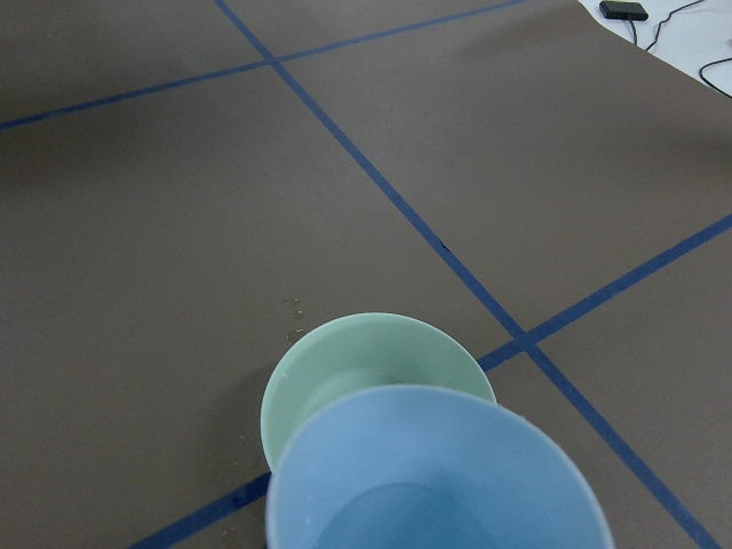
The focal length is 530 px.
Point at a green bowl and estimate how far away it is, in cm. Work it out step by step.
Position in the image: (344, 366)
Endpoints: (261, 409), (461, 346)
Apparent size = √((461 - 261)² + (409 - 346)²) = 210 px
True size ≈ 11.2 cm
Distance = focal length × true size / apparent size = 530 × 11.2 / 210 = 28.3 cm
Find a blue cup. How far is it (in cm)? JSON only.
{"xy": [435, 459], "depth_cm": 18.7}
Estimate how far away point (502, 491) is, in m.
0.188
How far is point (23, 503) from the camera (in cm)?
26.9
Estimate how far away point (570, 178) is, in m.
0.458
